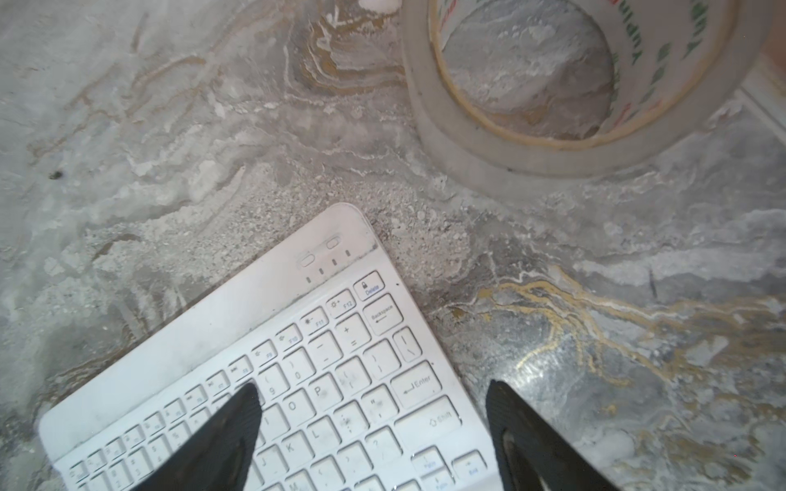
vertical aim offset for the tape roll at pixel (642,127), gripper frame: up by 8.0 cm
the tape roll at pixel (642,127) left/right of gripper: right
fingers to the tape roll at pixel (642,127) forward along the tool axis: 2.2 cm
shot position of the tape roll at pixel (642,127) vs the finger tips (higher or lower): higher
